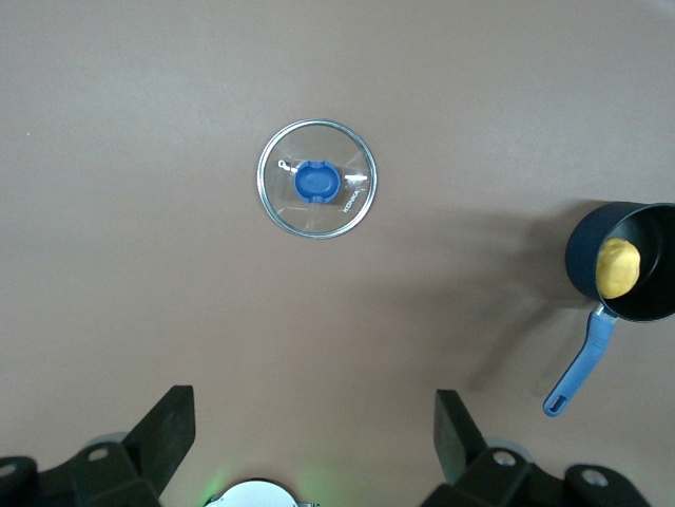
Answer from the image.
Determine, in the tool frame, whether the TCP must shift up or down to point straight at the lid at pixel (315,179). up
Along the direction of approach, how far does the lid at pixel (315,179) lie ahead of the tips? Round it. roughly 40cm
